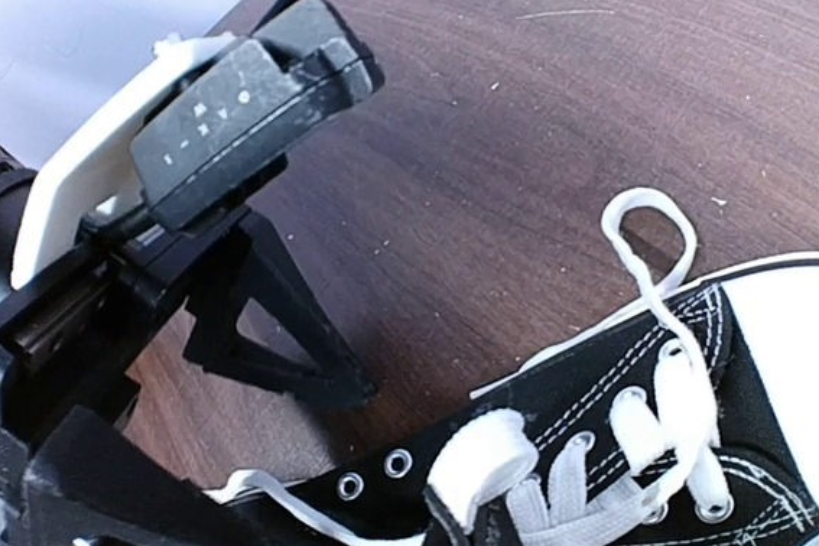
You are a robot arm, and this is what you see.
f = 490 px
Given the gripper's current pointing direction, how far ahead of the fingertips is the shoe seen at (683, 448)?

about 0.010 m

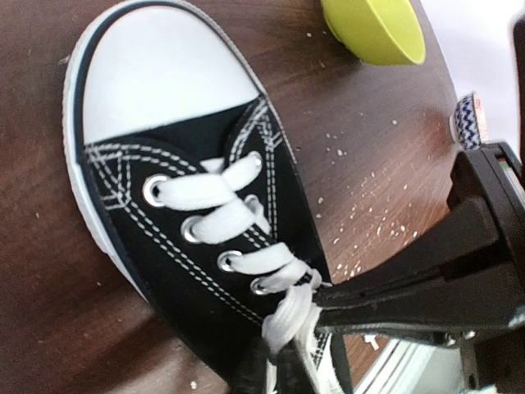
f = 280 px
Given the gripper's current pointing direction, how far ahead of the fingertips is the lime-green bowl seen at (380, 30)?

about 0.120 m

